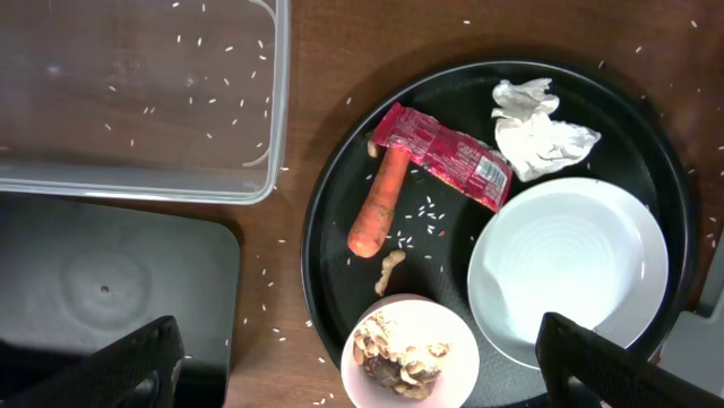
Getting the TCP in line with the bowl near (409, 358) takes 4.4cm right and 20.4cm down.
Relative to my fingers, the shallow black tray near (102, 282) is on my left.
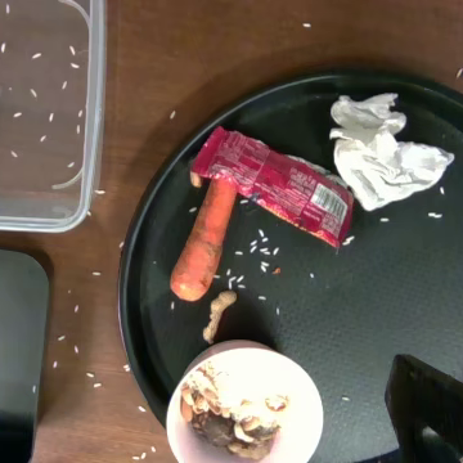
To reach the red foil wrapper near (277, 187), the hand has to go right.
